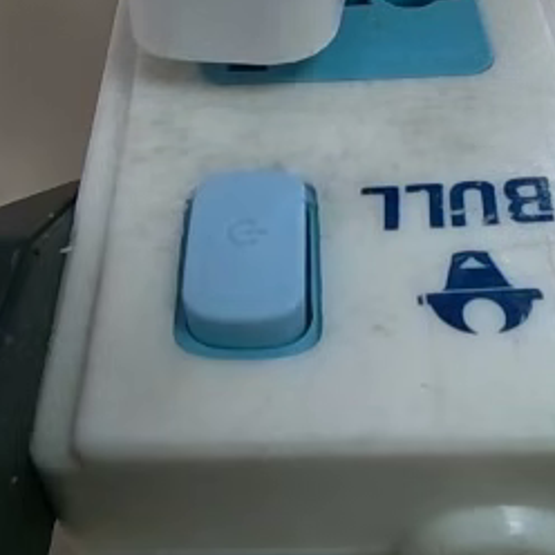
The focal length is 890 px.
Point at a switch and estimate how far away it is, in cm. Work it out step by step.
Pixel: (247, 278)
Edge pixels: (184, 260), (309, 260)
Size in pixels = 309 - 184 = 125 px
Real size ≈ 1.1 cm
Distance from the camera = focal length * real size / size in pixels = 890 * 1.1 / 125 = 7.8 cm
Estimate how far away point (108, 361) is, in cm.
7.6
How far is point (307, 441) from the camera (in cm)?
7.1
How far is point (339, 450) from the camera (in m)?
0.071
